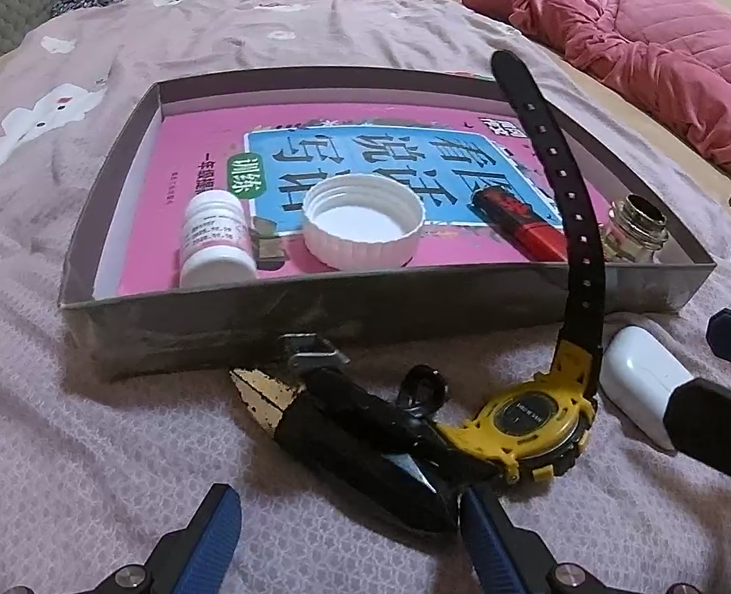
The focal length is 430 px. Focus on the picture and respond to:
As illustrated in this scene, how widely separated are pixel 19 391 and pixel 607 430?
23.4cm

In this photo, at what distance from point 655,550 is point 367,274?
144 mm

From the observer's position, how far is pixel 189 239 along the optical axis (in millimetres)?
139

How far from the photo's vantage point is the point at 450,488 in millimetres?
116

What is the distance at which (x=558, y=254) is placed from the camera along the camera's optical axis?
186 millimetres

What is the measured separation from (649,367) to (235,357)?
173 millimetres

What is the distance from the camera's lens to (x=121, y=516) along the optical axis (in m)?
0.10

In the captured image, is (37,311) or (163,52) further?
(163,52)

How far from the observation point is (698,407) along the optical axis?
0.07m

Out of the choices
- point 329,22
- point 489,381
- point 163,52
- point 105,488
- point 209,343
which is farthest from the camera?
point 329,22

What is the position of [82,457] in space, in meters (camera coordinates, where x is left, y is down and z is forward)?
(0.093, 0.048, 0.108)

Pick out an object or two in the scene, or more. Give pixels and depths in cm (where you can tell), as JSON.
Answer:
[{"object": "shallow grey box", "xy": [358, 318], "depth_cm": 14.3}, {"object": "pink quilt", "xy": [669, 48]}, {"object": "white earbud case", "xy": [642, 381], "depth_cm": 15.3}, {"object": "white pill bottle", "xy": [215, 236], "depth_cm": 13.7}, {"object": "yellow-and-black watch", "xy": [524, 429], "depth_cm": 13.0}, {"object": "white cap", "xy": [363, 228]}]

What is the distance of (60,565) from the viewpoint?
0.08 m

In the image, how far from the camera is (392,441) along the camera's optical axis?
0.389 feet

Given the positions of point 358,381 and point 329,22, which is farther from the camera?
point 329,22

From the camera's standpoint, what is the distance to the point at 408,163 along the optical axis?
0.24m

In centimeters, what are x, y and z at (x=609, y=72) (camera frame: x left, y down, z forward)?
(-47.0, -46.9, 65.4)

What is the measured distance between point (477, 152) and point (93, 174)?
0.24 meters
